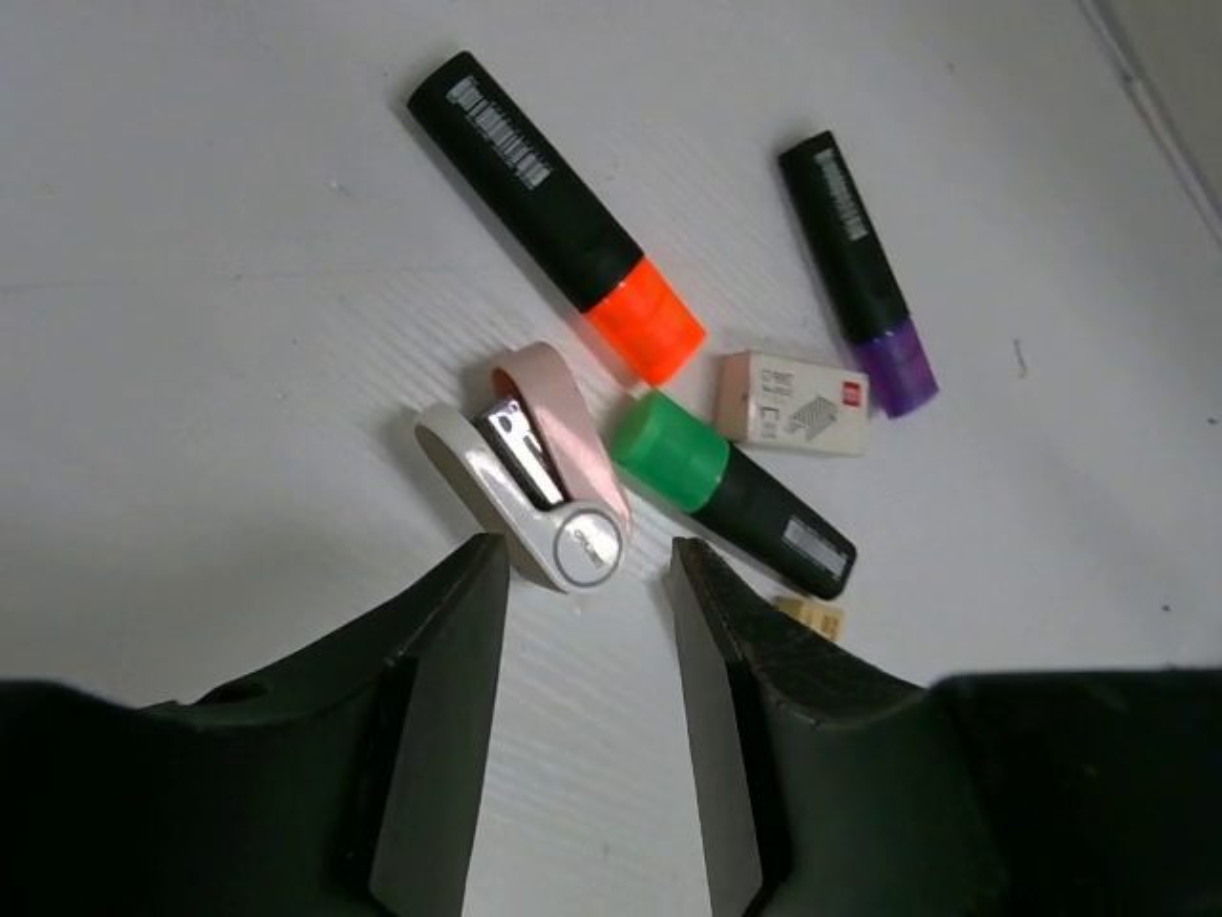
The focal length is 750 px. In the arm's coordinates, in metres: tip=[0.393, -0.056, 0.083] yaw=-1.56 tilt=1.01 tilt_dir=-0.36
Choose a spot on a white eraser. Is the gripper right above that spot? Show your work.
White eraser: at (783, 402)
Spot straight below the gripper: (471, 533)
Error right in the picture ≈ 0.100 m
Error up in the picture ≈ 0.040 m
Picture right, in the arm's axes = (cos(yaw), sin(yaw)) = (cos(-1.56), sin(-1.56)) = (0.011, -1.000)
Picture up, in the arm's axes = (-sin(yaw), cos(yaw)) = (1.000, 0.011)
Move = error right × picture right + error up × picture up = 0.100 × (0.011, -1.000) + 0.040 × (1.000, 0.011) = (0.041, -0.100) m
Target = tip + move = (0.393, -0.056) + (0.041, -0.100) = (0.434, -0.156) m
Length of the move = √(0.041² + (-0.100)²) = 0.108 m
Lined up (within 0.02 m)? 0.108 ≥ 0.02, so no
